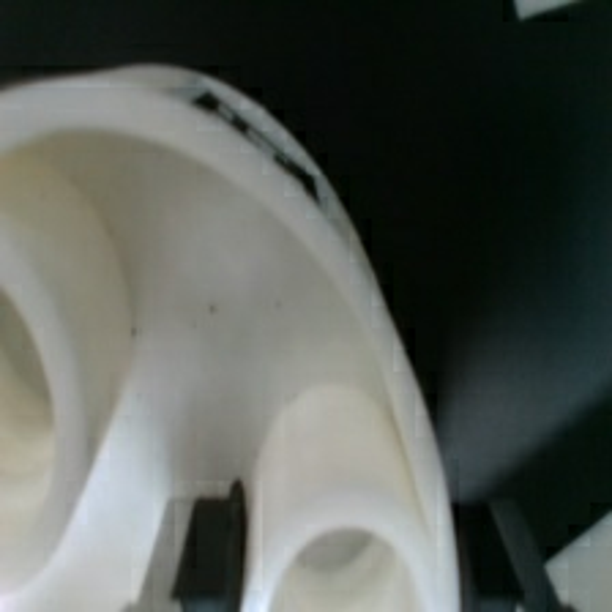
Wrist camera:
Q1. Range to the surface at (364, 233)? Use inches. Roughly is fine.
A1. 3

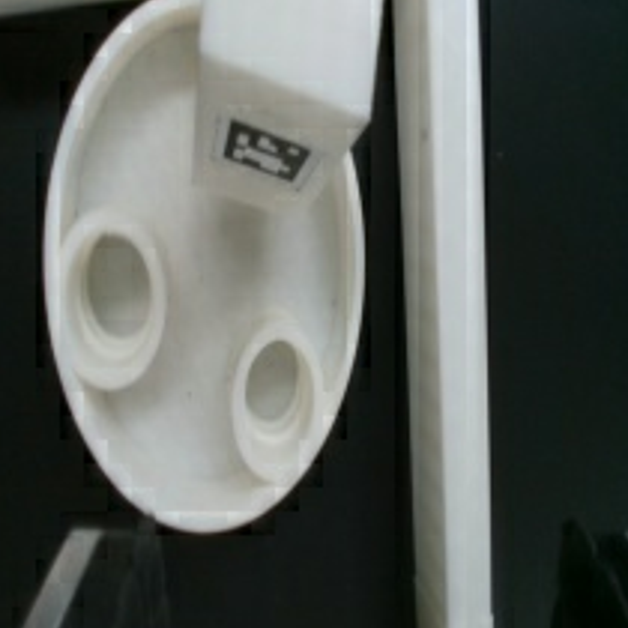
Q2. Range to the surface at (426, 216)? Use inches. Roughly is fine.
A2. 7

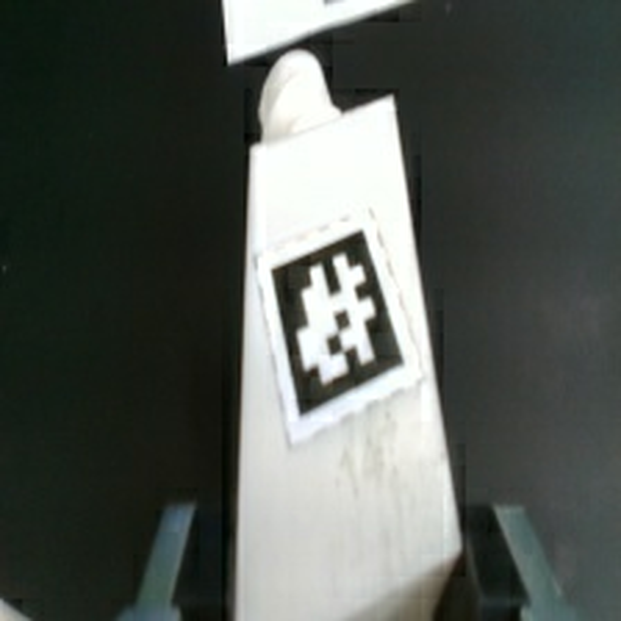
Q3. Range to the surface at (209, 400)? Use inches. Roughly is fine.
A3. 6

